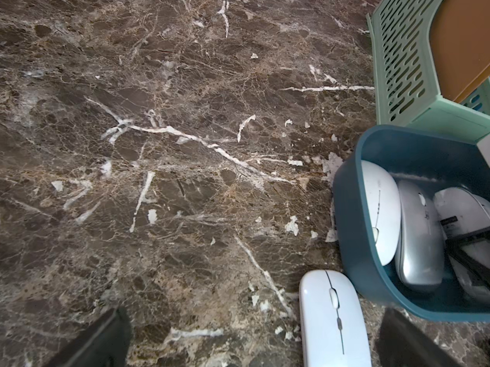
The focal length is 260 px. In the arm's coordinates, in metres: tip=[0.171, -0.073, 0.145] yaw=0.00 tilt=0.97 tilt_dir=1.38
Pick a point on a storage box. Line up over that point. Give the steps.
Storage box: pixel (355, 249)
Going straight down, the gripper lands at: (208, 318)
Error right in the image ≈ 0.118 m
Error up in the image ≈ 0.049 m
Image right, in the arm's axes = (cos(yaw), sin(yaw)) = (cos(0.00), sin(0.00)) = (1.000, 0.000)
Image up, in the arm's axes = (-sin(yaw), cos(yaw)) = (0.000, 1.000)
Move = error right · image right + error up · image up = 0.118 · (1.000, 0.000) + 0.049 · (0.000, 1.000) = (0.118, 0.049) m
New position = tip + move = (0.171, -0.073) + (0.118, 0.049) = (0.289, -0.024) m
Distance to move = √(0.118² + 0.049²) = 0.128 m
Lined up already (within 0.02 m)? 0.128 ≥ 0.02, so no
